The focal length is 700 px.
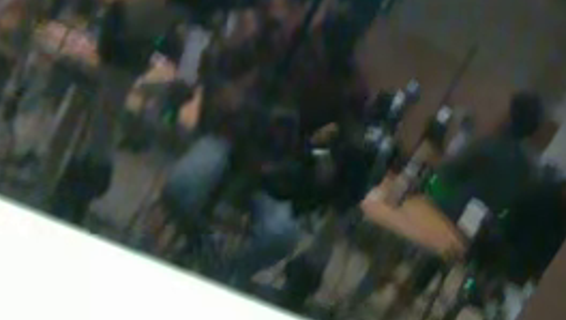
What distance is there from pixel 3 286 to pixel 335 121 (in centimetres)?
155.9

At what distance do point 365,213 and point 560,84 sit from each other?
0.736m

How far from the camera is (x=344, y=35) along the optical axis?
205.2cm

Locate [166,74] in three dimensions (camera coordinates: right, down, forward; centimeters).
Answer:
(-31.9, -23.7, 203.2)

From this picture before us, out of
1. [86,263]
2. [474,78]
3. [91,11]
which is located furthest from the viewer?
[474,78]

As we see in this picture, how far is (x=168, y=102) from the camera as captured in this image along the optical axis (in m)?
2.047

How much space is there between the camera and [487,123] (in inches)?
83.68

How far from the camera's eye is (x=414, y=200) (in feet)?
7.047

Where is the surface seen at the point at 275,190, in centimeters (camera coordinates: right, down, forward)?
(-1.6, 9.2, 211.1)

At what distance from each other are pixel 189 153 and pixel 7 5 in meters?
0.593

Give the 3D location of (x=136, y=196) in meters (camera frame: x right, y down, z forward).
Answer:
(-0.416, 0.108, 2.077)

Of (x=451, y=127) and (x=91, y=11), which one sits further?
(x=451, y=127)

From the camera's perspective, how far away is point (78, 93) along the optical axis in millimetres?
2018

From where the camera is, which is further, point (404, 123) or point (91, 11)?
point (404, 123)

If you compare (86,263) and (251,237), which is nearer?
(86,263)

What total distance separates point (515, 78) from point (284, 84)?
28.20 inches

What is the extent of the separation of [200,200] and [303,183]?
30.7 centimetres

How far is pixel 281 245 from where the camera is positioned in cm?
213.4

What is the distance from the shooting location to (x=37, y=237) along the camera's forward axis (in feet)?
1.964

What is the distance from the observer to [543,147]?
214.6 cm

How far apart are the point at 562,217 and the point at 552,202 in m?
0.063

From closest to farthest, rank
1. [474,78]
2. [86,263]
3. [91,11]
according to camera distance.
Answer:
[86,263], [91,11], [474,78]

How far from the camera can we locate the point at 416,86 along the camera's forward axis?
6.881 ft
